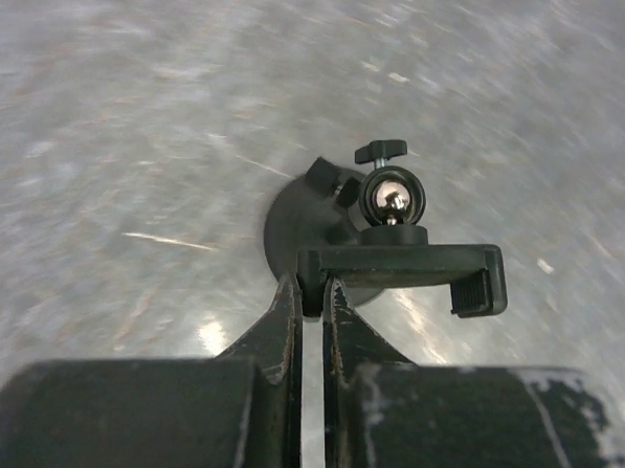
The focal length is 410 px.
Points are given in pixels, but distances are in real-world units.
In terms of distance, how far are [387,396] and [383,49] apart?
36.5cm

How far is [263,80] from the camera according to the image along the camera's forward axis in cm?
33.9

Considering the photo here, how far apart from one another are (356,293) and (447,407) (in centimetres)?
29.5

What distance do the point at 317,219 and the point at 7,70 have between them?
271 mm

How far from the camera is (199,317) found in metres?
0.318

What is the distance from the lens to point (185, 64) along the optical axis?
33.6 centimetres

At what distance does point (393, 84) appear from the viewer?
0.348 metres

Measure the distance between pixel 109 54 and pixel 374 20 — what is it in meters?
0.222

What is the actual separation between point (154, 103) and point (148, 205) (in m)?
0.084

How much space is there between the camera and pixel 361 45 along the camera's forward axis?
349 mm

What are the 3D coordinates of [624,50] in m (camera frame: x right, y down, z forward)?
(0.287, -0.169, 0.368)

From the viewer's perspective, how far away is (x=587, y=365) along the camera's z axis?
0.337 metres

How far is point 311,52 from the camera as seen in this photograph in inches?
13.57

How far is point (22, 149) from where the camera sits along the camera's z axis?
320mm

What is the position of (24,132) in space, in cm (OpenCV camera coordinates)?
(-22.5, -7.9, 32.1)

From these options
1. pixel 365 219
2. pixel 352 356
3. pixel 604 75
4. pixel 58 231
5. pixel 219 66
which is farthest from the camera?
pixel 604 75

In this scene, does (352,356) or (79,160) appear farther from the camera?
(79,160)

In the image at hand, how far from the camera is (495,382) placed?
0.109 ft

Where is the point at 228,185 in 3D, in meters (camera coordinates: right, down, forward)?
(-0.067, -0.038, 0.329)

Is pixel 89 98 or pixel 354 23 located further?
pixel 354 23

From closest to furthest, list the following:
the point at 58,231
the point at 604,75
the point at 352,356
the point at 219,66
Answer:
the point at 352,356
the point at 58,231
the point at 219,66
the point at 604,75

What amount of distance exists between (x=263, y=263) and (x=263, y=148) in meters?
0.093

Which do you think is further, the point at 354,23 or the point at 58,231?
the point at 354,23
